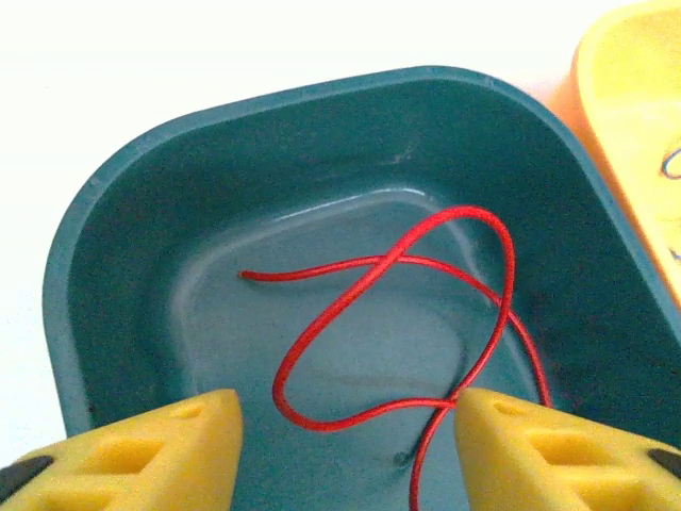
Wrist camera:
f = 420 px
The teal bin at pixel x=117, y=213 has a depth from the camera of 4 in.
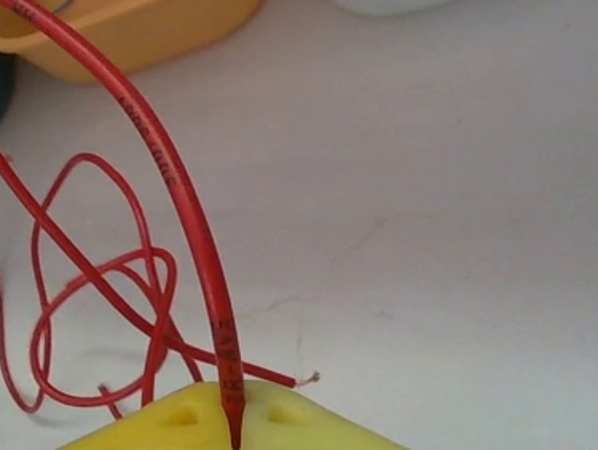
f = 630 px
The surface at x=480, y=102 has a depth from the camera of 11 in.
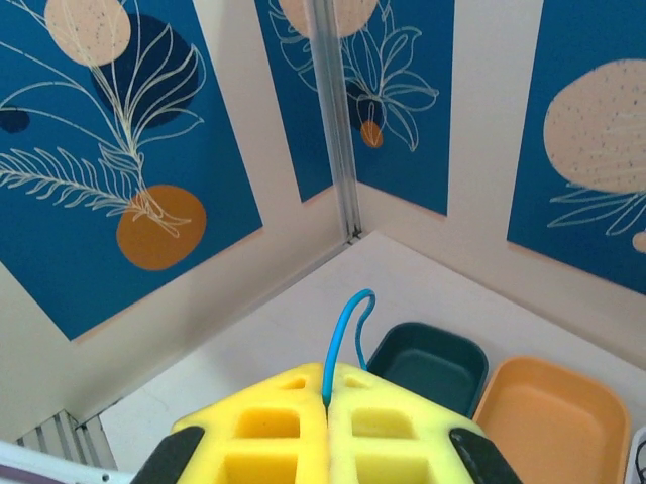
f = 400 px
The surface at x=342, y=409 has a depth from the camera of 3 in.
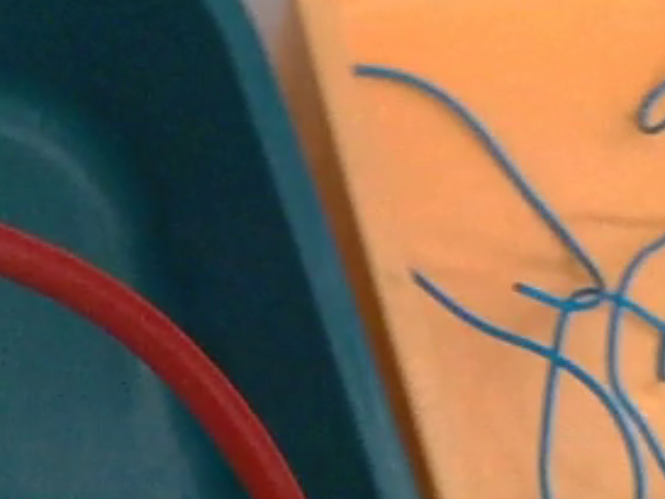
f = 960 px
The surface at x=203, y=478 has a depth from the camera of 7 in.
